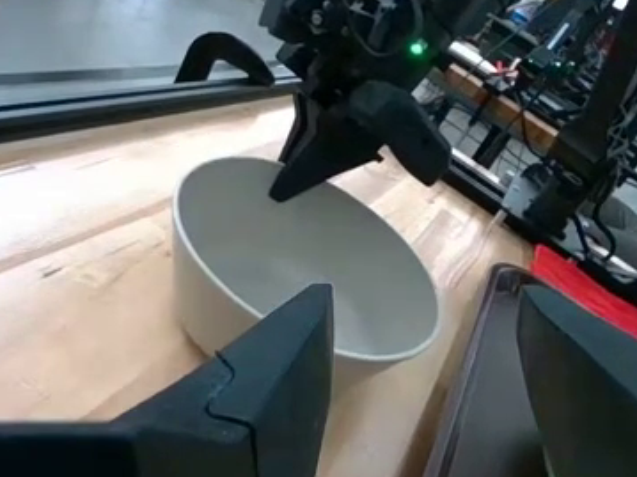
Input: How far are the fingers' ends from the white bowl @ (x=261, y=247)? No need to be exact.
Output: 0.30 m
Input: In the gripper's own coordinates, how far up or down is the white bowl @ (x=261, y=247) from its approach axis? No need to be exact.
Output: down: 0.10 m
